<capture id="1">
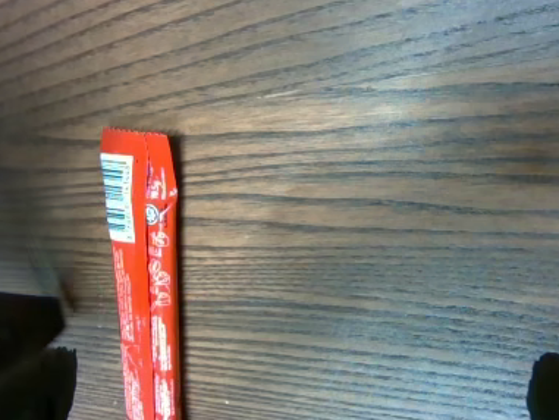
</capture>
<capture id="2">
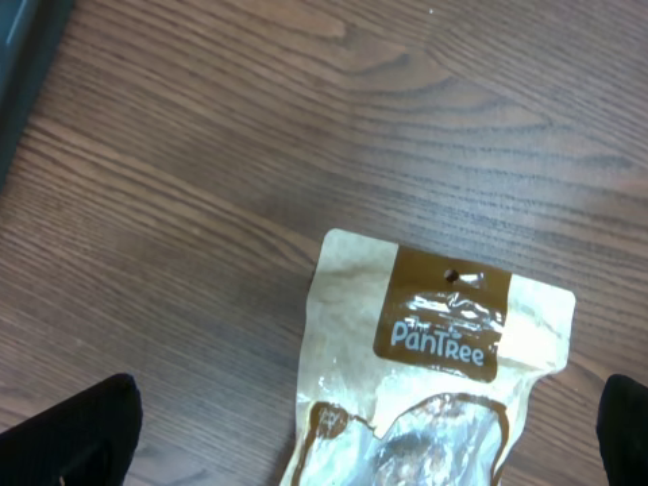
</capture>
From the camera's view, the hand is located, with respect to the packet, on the left.
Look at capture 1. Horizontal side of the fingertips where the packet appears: left
